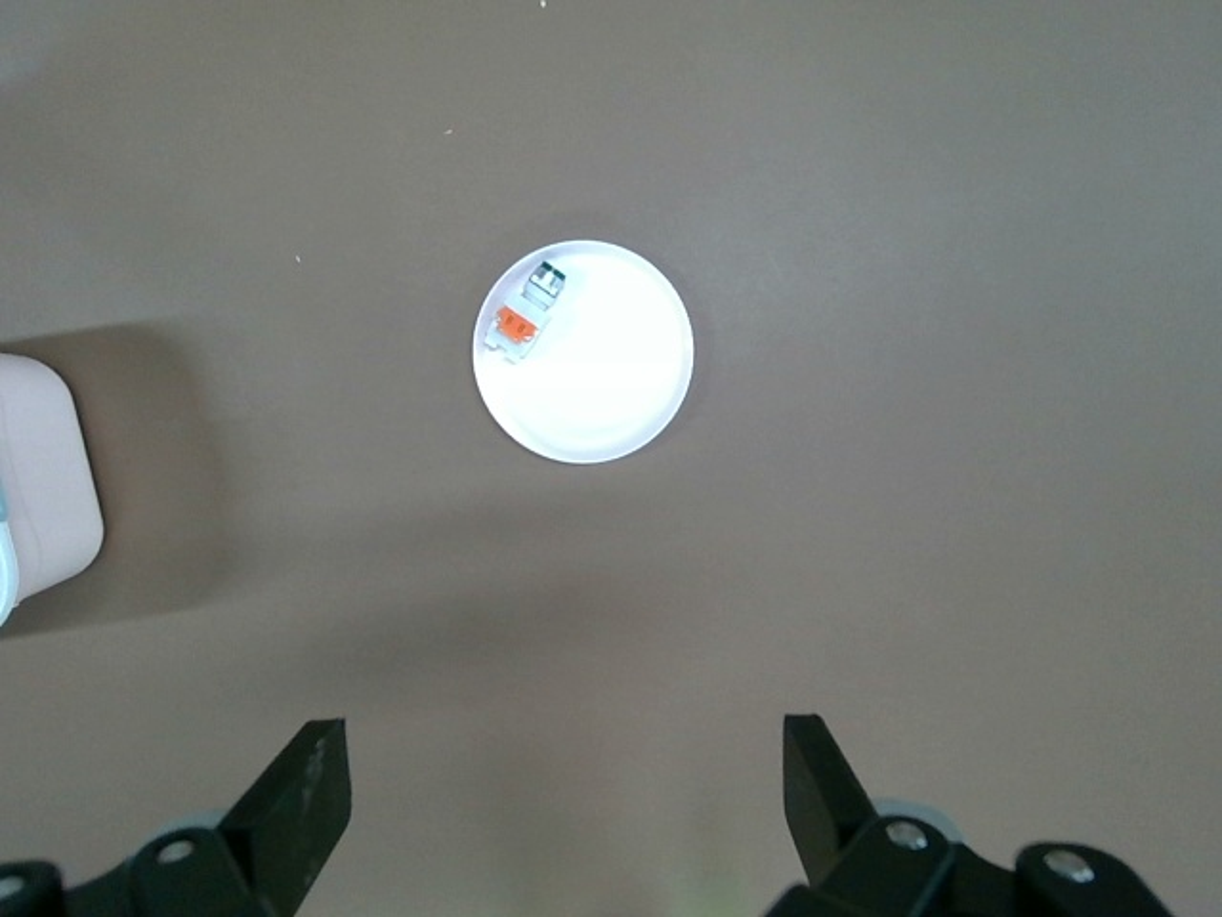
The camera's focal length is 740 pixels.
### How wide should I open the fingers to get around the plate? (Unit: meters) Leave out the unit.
0.185

